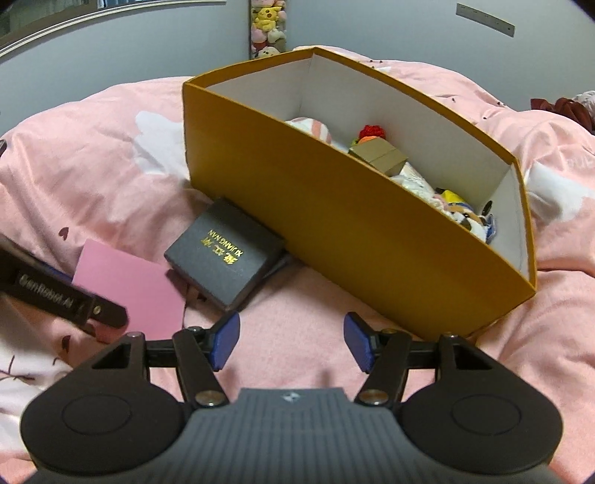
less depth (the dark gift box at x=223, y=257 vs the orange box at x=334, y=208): orange box
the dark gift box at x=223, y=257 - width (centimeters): 7.8
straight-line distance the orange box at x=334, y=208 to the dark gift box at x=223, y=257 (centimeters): 10.0
